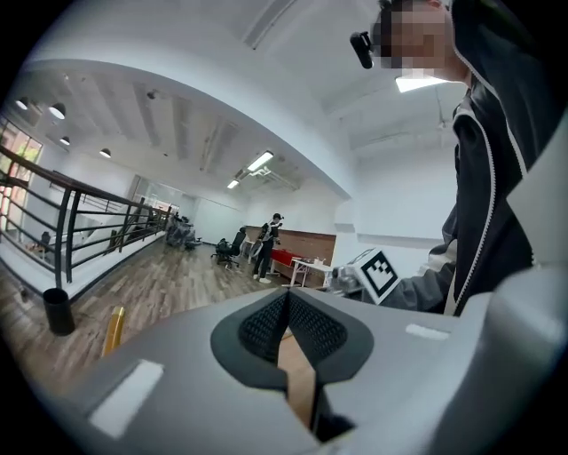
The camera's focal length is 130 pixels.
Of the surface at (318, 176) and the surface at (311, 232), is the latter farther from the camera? Yes.
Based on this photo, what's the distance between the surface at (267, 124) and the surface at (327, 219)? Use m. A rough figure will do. 2.3
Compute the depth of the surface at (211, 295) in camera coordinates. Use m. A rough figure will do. 1.7
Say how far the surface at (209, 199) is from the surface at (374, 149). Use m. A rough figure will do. 6.0
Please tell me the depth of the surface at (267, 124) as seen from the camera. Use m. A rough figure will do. 1.3
